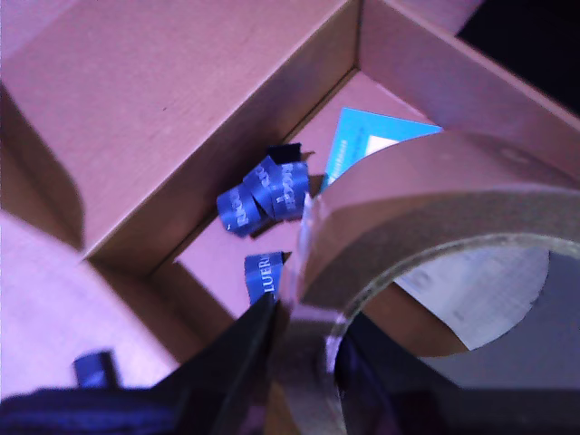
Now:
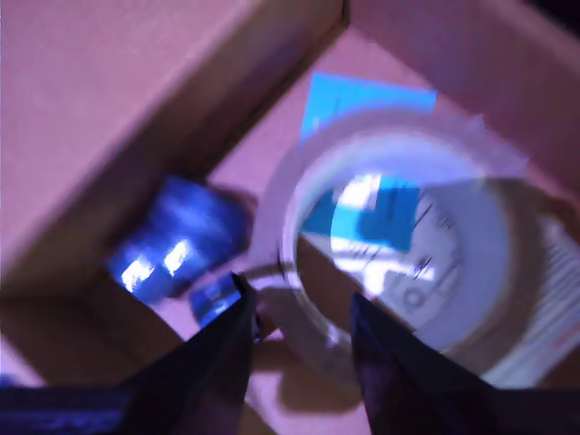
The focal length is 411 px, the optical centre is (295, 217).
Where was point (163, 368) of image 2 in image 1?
on the gripper
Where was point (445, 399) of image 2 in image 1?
on the gripper
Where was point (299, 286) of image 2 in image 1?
moved
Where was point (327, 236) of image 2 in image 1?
hidden
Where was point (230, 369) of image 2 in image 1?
on the gripper
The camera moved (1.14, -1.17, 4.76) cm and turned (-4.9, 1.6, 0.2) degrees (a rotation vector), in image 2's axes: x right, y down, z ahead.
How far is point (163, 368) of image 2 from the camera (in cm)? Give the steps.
Match in image 1: it moves with the camera, so can't triangulate
Estimated depth ≈ 8.5 cm
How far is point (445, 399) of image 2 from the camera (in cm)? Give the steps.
Match in image 1: it moves with the camera, so can't triangulate
Estimated depth ≈ 6.7 cm
